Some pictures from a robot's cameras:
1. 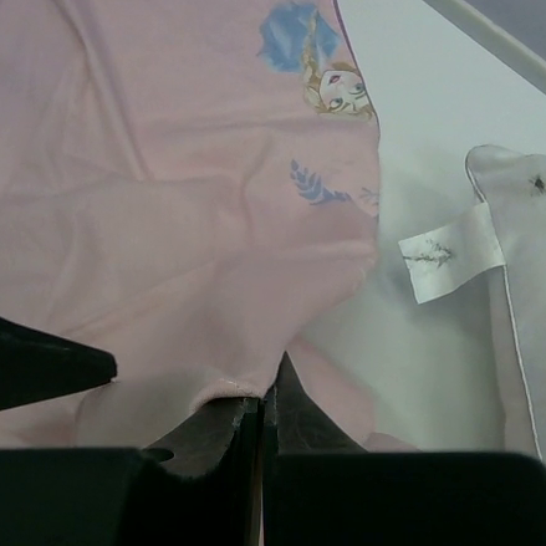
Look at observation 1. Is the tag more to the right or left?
right

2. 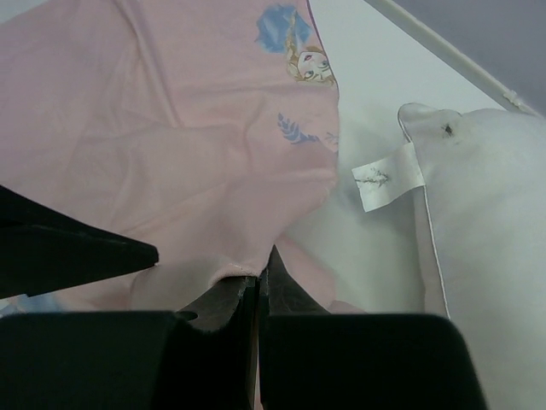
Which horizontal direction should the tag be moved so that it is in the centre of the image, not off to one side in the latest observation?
left

